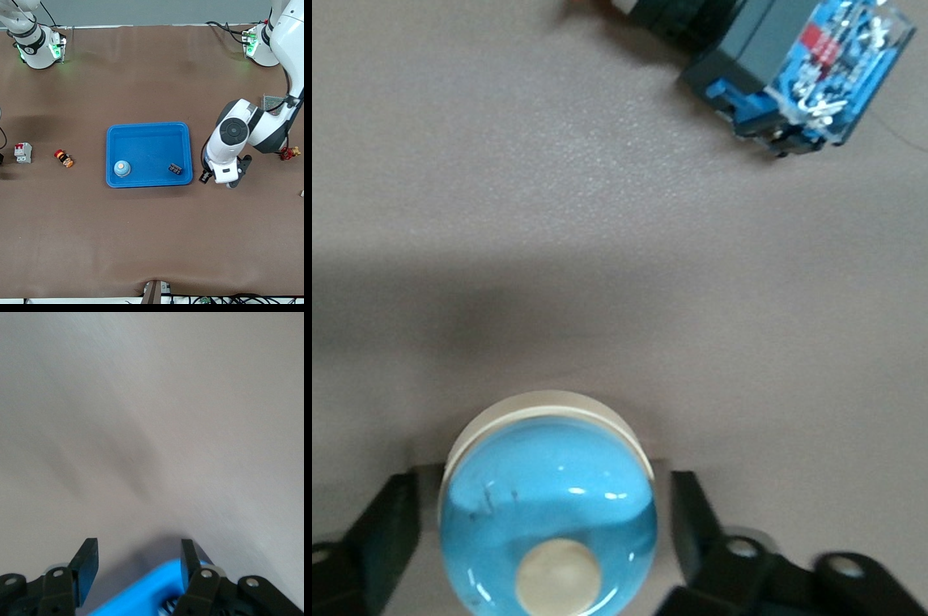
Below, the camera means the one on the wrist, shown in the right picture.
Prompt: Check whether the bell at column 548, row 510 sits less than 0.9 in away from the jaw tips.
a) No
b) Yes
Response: a) No

